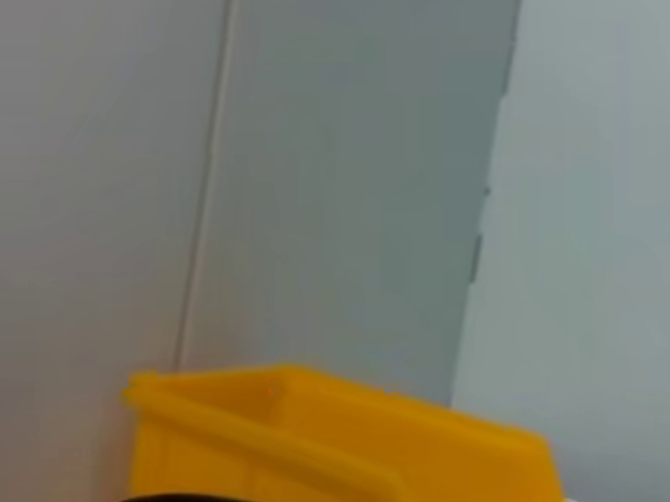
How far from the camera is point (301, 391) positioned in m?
0.689

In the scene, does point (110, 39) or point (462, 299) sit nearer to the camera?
point (110, 39)

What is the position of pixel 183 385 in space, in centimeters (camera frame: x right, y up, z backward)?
(-8.4, -7.5, -62.4)

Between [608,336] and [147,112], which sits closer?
[147,112]

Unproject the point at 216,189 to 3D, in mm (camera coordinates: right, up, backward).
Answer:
(-70, 36, -660)

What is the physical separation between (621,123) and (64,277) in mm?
551

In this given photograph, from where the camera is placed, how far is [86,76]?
558 millimetres

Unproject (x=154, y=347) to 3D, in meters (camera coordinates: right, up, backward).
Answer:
(-0.102, -0.054, -0.636)

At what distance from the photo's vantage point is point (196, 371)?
2.205 ft

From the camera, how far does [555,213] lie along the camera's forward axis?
96.7 cm

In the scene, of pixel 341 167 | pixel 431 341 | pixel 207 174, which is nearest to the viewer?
pixel 207 174

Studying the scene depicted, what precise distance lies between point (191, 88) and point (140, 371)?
6.32 inches

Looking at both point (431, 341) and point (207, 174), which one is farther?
point (431, 341)

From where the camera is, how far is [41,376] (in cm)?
56.6

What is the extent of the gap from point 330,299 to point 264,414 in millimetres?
133

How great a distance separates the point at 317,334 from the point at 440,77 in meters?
0.234

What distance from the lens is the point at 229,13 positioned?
2.105 ft

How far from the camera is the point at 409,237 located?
87.4 cm

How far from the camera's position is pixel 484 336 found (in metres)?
0.990

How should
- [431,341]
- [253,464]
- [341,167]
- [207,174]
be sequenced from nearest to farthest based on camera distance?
[253,464] < [207,174] < [341,167] < [431,341]

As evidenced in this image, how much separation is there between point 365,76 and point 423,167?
0.123 meters

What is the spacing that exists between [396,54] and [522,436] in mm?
325

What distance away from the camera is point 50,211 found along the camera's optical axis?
552 mm
